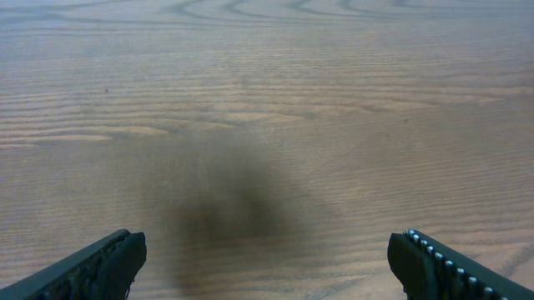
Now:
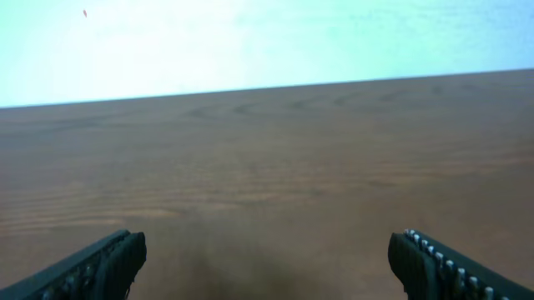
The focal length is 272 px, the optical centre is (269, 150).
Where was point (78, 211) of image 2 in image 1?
[60, 125]
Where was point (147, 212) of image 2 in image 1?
[134, 130]
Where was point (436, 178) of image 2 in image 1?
[434, 106]
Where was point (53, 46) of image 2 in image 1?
out of view
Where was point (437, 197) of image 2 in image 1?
[430, 127]
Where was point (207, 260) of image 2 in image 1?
[199, 181]
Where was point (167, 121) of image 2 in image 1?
[145, 17]
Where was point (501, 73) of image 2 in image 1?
out of view
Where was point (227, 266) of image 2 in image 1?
[218, 187]
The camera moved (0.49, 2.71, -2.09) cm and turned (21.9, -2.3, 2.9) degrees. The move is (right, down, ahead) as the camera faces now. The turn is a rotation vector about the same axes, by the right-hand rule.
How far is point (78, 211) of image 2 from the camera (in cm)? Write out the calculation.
In image 1: (60, 125)
Lens distortion: small
With the camera's turn undone = (60, 125) rotated by (-21.9, 2.3, -2.9) degrees = (69, 241)
Shift in y = 241 - 211 = 30 px
Pixels from centre = 241 - 150 = 91 px
Depth = (focal length * move down - pixels from centre * move ahead) / shift = (272 * 2.71 - 91 * (-2.09)) / 30 = (737.12 - (-190.19)) / 30 = 927.31 / 30 = 30.9 cm
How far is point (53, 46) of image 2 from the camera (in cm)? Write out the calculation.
In image 1: out of view, so can't triangulate
Estimated depth ~ 49.1 cm
